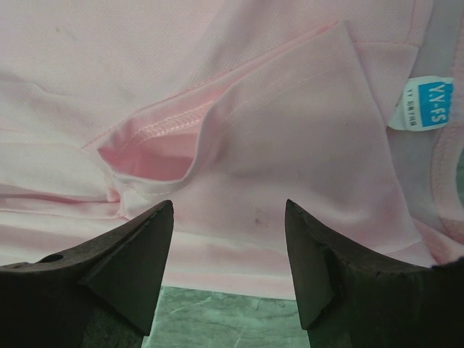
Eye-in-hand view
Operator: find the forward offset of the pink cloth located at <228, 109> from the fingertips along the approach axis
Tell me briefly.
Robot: Approx. 50 mm.
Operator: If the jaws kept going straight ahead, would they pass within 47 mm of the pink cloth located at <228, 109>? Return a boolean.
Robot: True
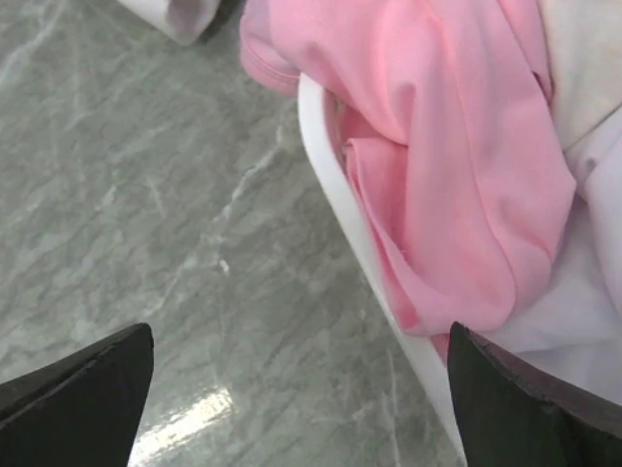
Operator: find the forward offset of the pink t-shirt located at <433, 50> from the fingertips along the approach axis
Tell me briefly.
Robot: Approx. 91 mm.
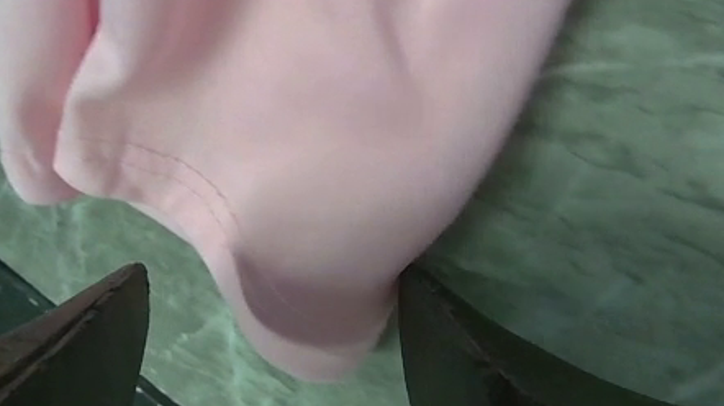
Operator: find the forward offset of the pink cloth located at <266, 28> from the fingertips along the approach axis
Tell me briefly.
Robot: Approx. 31 mm.
